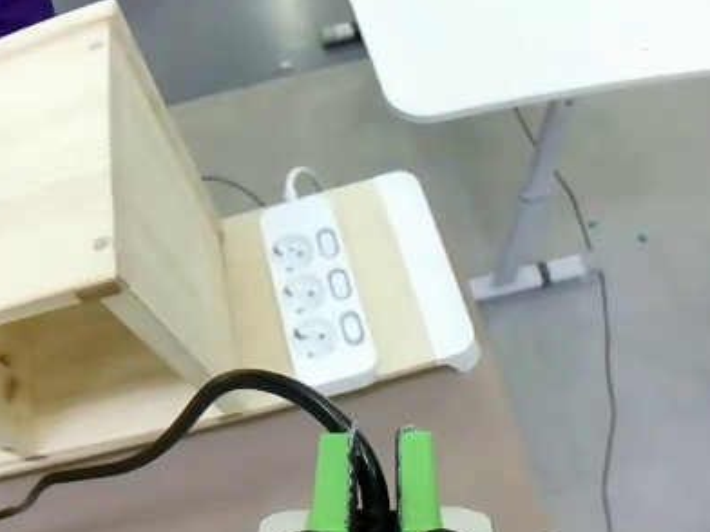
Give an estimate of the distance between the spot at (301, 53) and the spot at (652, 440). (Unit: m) 1.55
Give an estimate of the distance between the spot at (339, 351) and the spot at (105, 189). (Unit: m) 0.27
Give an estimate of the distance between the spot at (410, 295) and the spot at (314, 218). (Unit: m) 0.11
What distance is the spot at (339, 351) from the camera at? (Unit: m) 0.53
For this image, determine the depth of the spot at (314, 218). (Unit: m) 0.59
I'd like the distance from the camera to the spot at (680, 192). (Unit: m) 1.71
